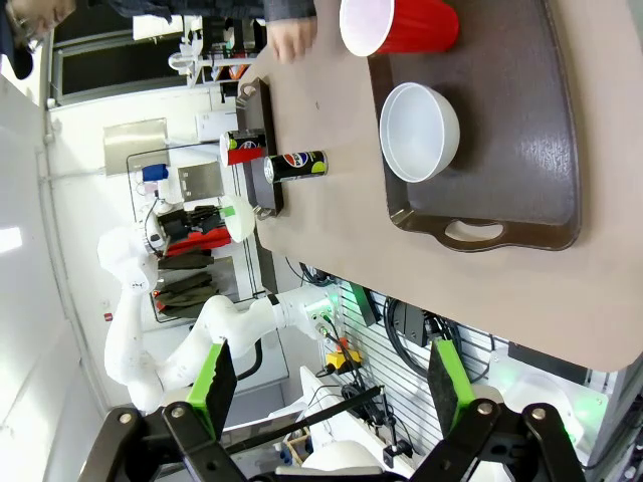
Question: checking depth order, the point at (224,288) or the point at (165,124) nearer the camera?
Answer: the point at (165,124)

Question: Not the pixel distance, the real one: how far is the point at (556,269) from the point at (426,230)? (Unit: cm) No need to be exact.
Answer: 18cm

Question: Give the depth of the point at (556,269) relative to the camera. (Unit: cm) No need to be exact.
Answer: 31cm

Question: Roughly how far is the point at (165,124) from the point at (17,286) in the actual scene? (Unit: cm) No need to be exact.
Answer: 247cm

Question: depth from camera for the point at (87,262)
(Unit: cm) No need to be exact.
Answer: 371cm

